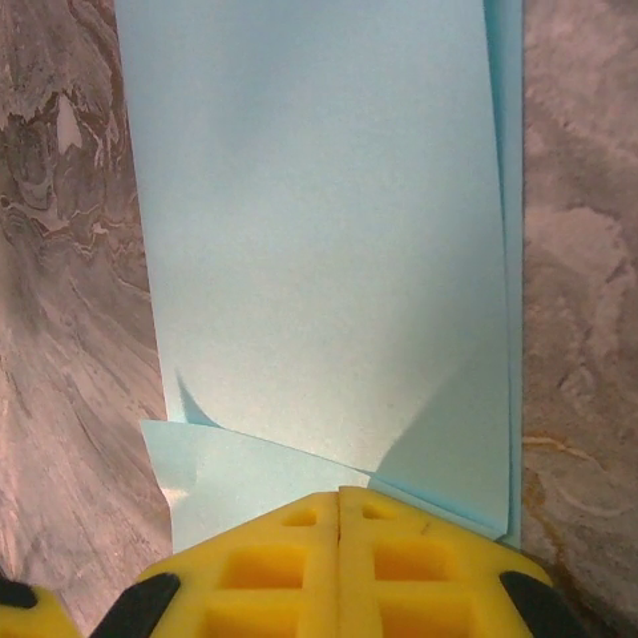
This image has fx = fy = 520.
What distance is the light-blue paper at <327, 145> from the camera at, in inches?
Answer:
3.4
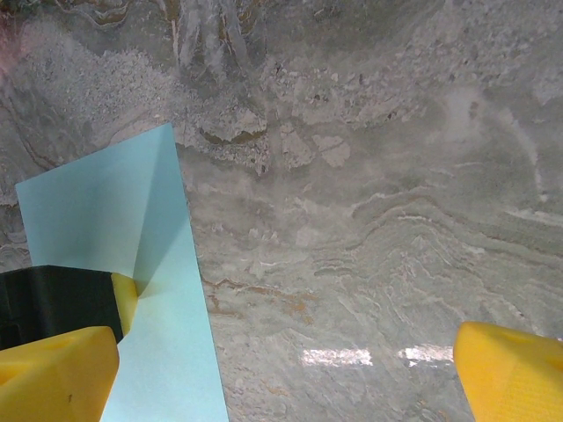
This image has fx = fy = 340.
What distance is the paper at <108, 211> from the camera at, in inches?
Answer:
8.7
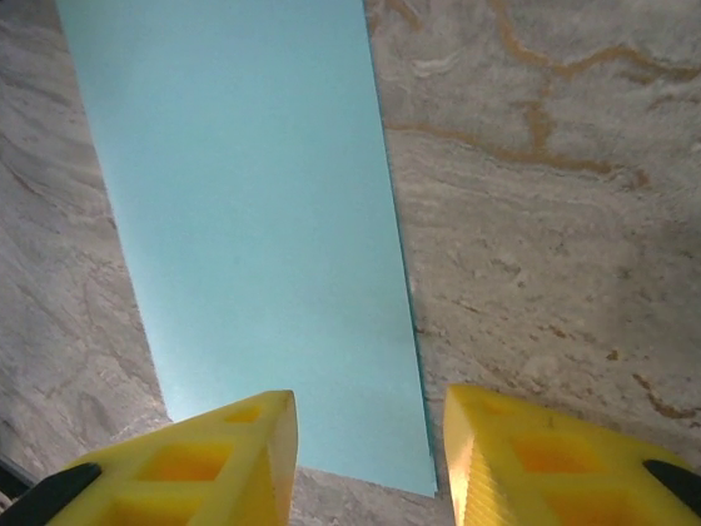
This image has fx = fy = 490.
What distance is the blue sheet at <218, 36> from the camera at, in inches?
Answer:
4.4
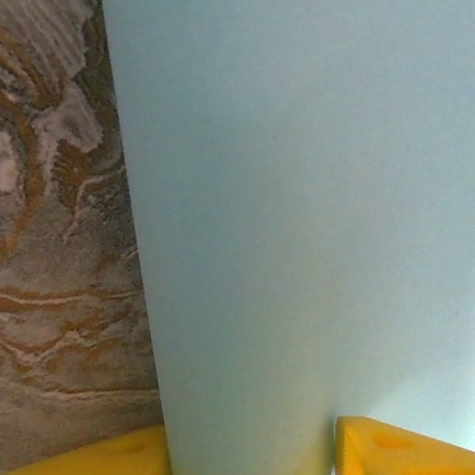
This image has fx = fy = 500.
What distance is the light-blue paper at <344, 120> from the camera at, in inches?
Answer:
3.2
